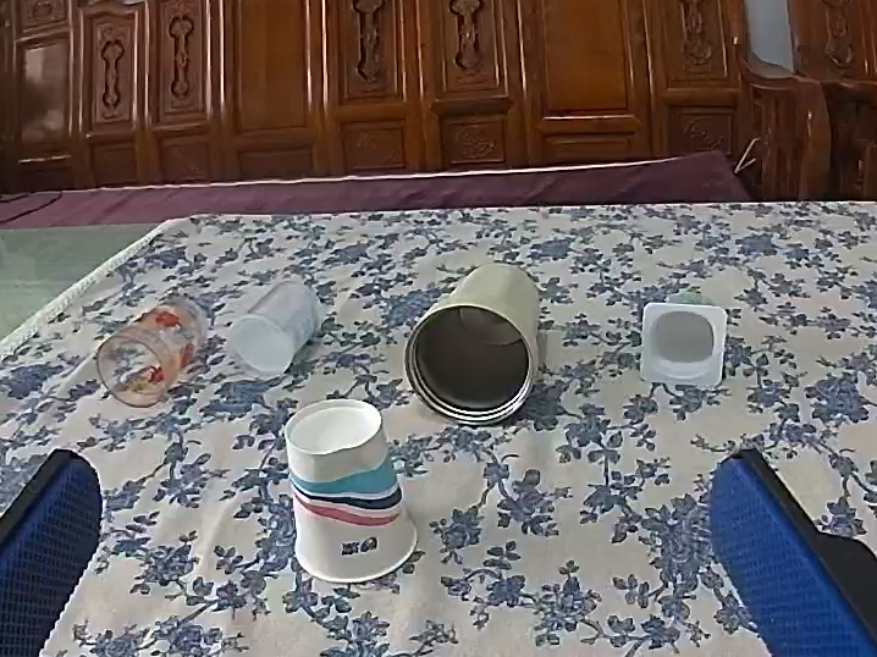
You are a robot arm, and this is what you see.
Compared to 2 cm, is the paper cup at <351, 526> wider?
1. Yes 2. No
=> 1.
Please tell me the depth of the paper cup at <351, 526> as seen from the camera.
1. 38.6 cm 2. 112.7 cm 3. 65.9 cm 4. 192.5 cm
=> 1.
